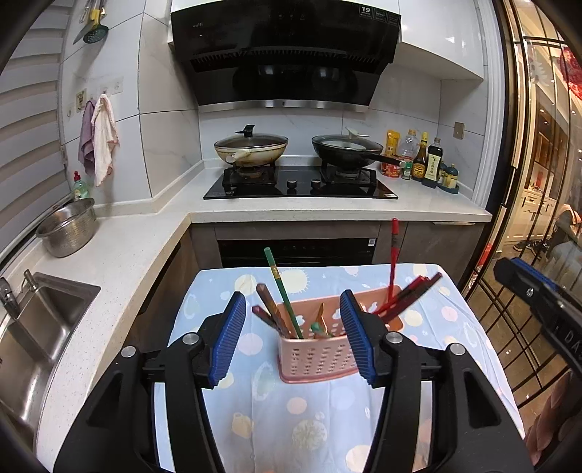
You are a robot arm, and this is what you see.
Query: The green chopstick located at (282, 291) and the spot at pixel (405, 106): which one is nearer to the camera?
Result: green chopstick located at (282, 291)
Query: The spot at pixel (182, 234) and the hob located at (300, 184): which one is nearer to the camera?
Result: spot at pixel (182, 234)
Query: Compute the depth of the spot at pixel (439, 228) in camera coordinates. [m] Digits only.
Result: 0.785
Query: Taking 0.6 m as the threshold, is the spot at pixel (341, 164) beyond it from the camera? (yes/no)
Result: yes
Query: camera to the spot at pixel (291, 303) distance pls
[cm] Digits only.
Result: 27.9
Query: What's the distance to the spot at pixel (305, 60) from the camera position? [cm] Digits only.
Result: 75.2
